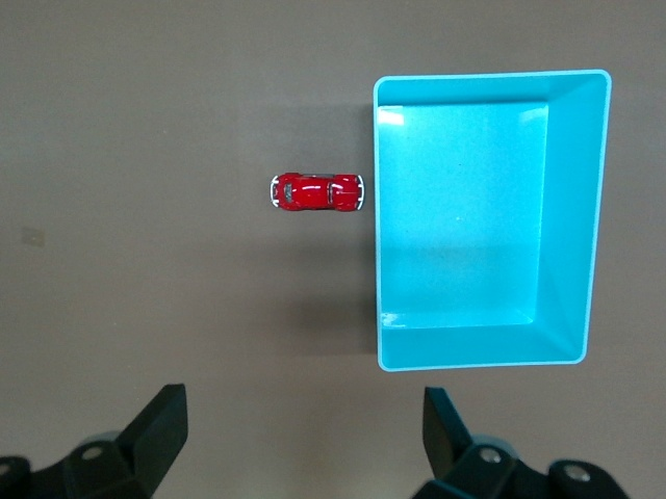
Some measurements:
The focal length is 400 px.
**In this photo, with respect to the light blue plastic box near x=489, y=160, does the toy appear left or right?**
Left

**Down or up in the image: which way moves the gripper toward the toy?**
Up

